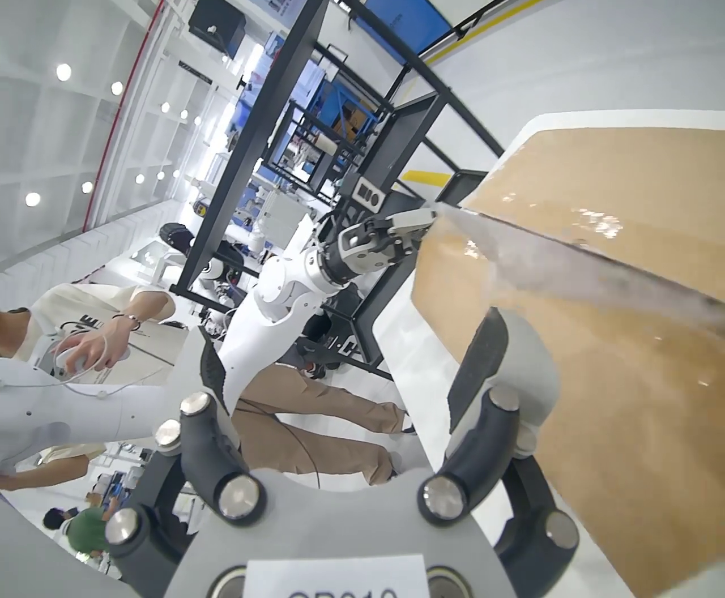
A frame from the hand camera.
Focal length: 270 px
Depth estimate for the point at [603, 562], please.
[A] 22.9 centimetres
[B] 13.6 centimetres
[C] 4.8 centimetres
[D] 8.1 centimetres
[A] 22.9 centimetres
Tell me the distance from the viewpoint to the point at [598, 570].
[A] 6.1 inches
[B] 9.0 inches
[B] 9.0 inches
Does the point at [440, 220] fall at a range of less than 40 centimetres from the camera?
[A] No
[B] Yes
[B] Yes
